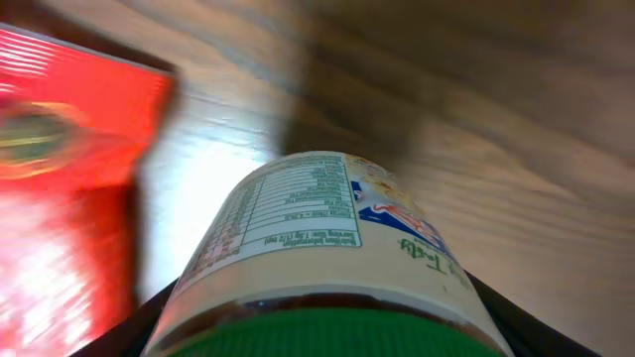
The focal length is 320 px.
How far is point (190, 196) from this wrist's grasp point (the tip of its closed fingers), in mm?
83

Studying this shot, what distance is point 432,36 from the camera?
0.126m

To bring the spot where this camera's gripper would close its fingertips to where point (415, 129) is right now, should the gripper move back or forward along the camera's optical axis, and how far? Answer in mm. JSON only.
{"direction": "forward", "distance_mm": 43}

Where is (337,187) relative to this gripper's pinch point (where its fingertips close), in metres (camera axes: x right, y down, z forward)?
(0.006, -0.032, -0.016)

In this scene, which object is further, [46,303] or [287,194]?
[46,303]

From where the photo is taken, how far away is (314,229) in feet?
0.210

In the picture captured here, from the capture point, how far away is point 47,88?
115 mm

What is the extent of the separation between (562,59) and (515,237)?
0.081m

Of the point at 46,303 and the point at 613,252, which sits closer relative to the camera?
the point at 46,303

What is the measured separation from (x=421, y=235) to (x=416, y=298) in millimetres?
20

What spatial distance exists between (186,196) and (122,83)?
0.179 ft

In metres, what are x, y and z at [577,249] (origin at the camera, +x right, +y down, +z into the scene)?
(0.130, 0.036, 0.157)

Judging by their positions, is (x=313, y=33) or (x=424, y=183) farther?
(x=424, y=183)

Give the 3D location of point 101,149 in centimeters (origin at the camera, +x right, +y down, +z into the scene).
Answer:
(-7.6, -1.0, 11.5)

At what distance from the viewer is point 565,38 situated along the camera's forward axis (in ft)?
0.412

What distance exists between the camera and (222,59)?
12.9cm

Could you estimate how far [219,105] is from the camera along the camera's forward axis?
13.5 centimetres

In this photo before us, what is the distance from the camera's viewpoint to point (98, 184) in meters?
0.121

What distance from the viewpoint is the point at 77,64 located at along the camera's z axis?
4.60 inches

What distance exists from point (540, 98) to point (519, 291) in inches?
3.87

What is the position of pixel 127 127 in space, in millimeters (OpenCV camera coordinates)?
(-69, -18, 118)

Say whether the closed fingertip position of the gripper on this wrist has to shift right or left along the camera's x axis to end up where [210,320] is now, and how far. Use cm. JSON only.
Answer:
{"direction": "left", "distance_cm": 1.6}

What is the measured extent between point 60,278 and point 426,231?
0.456ft

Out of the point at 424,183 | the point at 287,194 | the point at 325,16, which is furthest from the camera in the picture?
the point at 424,183

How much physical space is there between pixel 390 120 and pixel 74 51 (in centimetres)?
12.4

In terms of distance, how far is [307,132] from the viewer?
139mm

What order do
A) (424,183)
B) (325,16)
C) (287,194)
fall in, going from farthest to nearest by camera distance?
1. (424,183)
2. (325,16)
3. (287,194)
